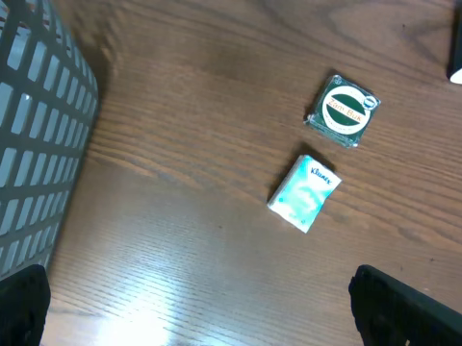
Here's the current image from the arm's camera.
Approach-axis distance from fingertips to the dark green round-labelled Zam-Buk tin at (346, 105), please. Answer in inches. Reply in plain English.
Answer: Roughly 11.3 in.
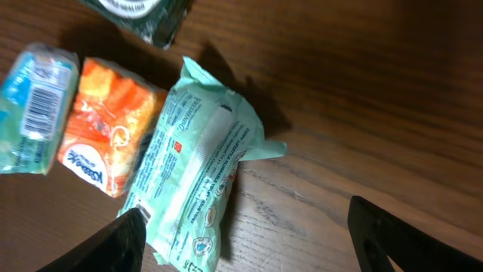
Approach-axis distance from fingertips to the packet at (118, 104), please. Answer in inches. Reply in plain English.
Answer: Roughly 2.5 in.
